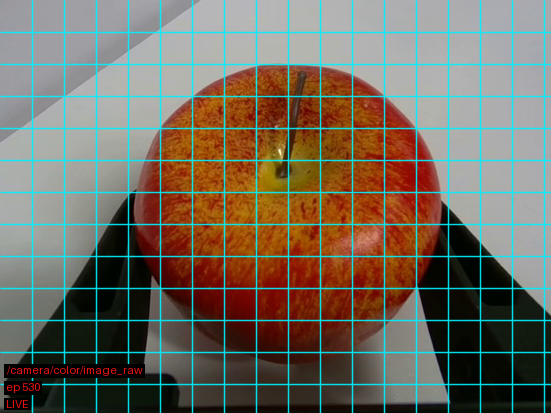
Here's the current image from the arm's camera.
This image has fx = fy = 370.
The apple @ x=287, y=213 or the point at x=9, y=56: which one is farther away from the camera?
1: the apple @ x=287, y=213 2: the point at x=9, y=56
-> 2: the point at x=9, y=56
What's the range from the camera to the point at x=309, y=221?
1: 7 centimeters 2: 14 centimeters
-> 1: 7 centimeters
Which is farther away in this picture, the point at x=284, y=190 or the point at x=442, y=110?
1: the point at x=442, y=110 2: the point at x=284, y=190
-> 1: the point at x=442, y=110
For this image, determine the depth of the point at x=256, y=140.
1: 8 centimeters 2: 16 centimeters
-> 1: 8 centimeters
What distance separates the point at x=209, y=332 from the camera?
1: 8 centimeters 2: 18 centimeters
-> 1: 8 centimeters
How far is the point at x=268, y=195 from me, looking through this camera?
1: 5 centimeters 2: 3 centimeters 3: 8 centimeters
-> 3: 8 centimeters
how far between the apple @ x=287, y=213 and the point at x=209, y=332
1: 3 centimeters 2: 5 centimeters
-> 1: 3 centimeters
